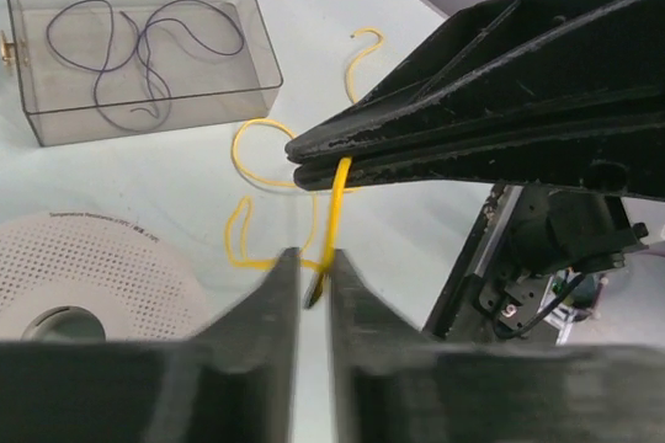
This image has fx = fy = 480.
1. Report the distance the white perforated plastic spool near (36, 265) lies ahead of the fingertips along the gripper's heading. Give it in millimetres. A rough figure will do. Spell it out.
One hundred one millimetres
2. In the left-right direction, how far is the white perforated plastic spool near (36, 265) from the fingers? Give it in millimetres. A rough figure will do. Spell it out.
One hundred ninety-nine millimetres to the left
